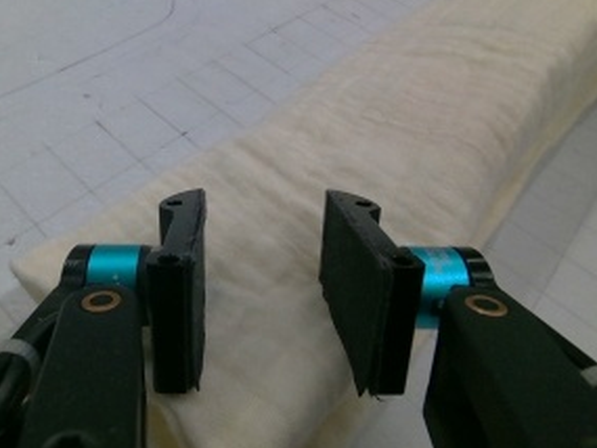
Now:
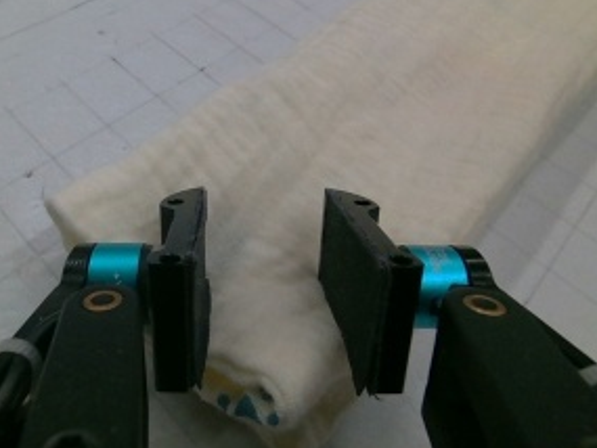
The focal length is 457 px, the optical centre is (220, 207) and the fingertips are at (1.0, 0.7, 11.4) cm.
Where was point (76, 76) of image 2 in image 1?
[60, 140]
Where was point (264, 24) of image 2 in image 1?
[245, 87]
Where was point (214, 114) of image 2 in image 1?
[195, 169]
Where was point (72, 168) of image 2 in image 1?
[54, 234]
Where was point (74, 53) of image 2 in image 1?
[59, 116]
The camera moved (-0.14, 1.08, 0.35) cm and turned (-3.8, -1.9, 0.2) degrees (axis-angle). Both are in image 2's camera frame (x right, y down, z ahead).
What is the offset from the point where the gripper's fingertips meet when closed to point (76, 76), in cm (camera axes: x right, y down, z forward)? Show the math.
In image 1: (60, 140)
Lens distortion: small
With the camera's turn undone = (60, 140) rotated by (3.8, 1.9, -0.2) degrees = (75, 110)
Parallax in y = 110 - 76 = 34 px
Pixels from centre = 110 - 207 = -97 px
Depth = (focal length * move down - pixels from centre * move ahead) / parallax = (457 * 1.08 - (-97) * 0.35) / 34 = (493.56 - (-33.95)) / 34 = 527.51 / 34 = 15.5 cm
Right of the camera = (x - centre x) * depth / focal length = (76 - 220) * 15.5 / 457 = -4.9 cm
Down from the camera = (y - centre y) * depth / focal length = (76 - 207) * 15.5 / 457 = -4.4 cm
Offset = (right, down, depth) - fingertips = (-4.9, -4.4, 15.5) - (1.0, 0.7, 11.4) = (-5.9, -5.1, 4.1) cm
Is that point where the fingertips would close? no
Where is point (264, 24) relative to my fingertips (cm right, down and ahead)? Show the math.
In image 1: (245, 87)
Lens distortion: small
With the camera's turn undone = (245, 87) rotated by (3.8, 1.9, -0.2) degrees = (260, 54)
Parallax in y = 54 - 24 = 30 px
Pixels from centre = 54 - 207 = -153 px
Depth = (focal length * move down - pixels from centre * move ahead) / parallax = (457 * 1.08 - (-153) * 0.35) / 30 = (493.56 - (-53.55)) / 30 = 547.11 / 30 = 18.2 cm
Right of the camera = (x - centre x) * depth / focal length = (264 - 220) * 18.2 / 457 = 1.8 cm
Down from the camera = (y - centre y) * depth / focal length = (24 - 207) * 18.2 / 457 = -7.3 cm
Offset = (right, down, depth) - fingertips = (1.8, -7.3, 18.2) - (1.0, 0.7, 11.4) = (0.8, -8.0, 6.8) cm
Is that point where the fingertips would close? no
